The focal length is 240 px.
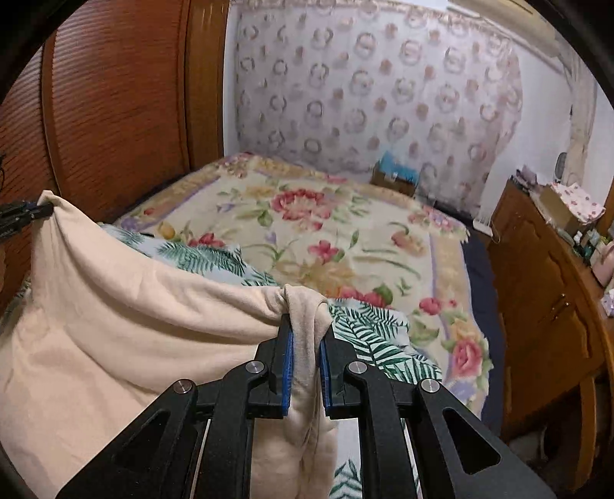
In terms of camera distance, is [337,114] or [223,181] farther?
[337,114]

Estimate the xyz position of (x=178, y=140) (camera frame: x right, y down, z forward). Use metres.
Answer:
(-0.674, -0.629, 1.006)

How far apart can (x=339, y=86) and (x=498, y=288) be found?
1.80 metres

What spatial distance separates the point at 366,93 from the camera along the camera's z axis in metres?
1.40

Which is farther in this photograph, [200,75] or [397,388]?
[200,75]

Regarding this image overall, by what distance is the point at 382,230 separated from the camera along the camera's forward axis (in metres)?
0.93

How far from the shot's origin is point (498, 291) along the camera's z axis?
3.866 ft

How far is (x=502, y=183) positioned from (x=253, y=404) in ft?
6.90

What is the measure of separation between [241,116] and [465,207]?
6.827ft

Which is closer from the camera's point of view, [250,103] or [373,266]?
[373,266]

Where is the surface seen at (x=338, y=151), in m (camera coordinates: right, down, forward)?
(0.249, -0.881, 1.771)

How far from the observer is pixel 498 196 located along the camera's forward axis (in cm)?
141.3

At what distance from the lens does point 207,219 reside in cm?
83.2

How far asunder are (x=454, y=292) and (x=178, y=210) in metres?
1.06

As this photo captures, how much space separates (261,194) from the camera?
1.02 meters

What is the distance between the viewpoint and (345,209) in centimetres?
101.1

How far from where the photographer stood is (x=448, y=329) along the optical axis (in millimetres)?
603
